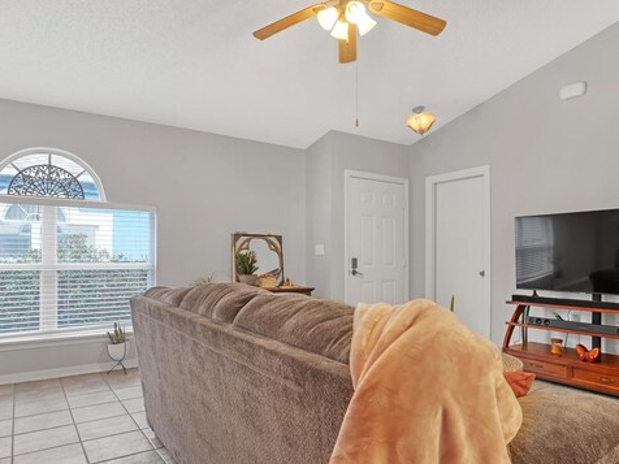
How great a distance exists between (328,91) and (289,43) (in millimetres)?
825

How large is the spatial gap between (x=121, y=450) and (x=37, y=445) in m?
0.53

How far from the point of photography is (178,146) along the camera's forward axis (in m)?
4.64

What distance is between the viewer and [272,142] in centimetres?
522

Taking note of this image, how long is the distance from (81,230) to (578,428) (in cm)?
418

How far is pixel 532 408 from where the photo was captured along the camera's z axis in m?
1.07

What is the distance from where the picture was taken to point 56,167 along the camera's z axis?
407cm

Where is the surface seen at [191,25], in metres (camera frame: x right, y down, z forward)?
(-0.83, -1.45, 3.19)

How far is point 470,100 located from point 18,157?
436 cm

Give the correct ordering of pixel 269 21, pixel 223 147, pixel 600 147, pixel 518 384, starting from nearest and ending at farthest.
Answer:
1. pixel 518 384
2. pixel 269 21
3. pixel 600 147
4. pixel 223 147

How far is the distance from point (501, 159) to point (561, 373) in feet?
7.18

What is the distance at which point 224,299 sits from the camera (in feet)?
5.57

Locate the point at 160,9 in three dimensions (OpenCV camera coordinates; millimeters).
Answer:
(-984, -1470, 3007)

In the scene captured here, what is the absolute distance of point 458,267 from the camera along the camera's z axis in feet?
16.8

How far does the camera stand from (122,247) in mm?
4335

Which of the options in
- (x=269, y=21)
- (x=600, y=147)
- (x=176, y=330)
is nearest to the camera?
(x=176, y=330)

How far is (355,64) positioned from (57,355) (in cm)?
369

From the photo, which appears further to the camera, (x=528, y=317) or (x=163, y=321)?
(x=528, y=317)

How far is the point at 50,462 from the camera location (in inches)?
91.6

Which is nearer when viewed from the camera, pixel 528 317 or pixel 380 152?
pixel 528 317

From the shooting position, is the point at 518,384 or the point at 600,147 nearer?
the point at 518,384

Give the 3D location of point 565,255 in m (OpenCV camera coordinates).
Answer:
(2.22, 0.20, 3.81)

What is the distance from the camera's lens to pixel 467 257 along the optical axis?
501 centimetres
